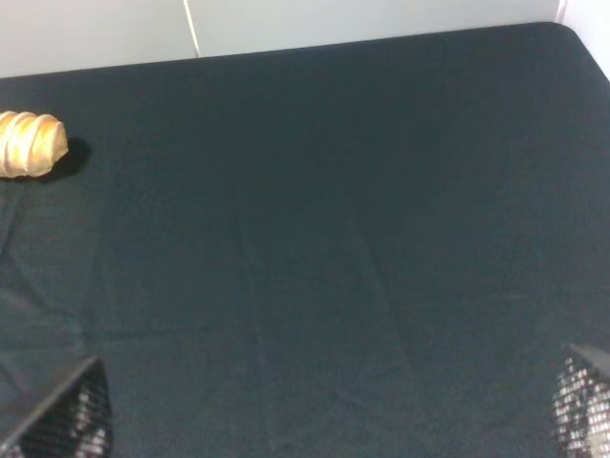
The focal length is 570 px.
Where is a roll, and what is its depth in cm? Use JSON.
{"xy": [30, 143], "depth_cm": 50.4}
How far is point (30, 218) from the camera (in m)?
0.498
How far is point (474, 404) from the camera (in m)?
0.354
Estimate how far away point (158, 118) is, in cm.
58.5
